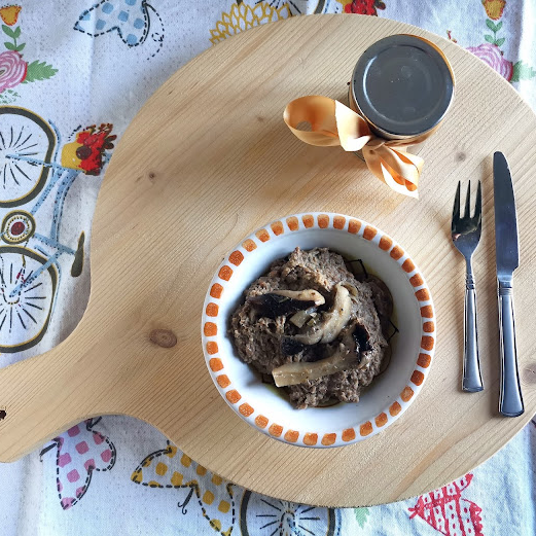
[INFO] the stainless steel fork long side: 16 centimeters
[INFO] the stainless steel knife long side: 20 centimeters
[INFO] the orange ribbon bow long side: 11 centimeters
[INFO] the sliced mushroom seen at (314, 367) long side: 6 centimeters
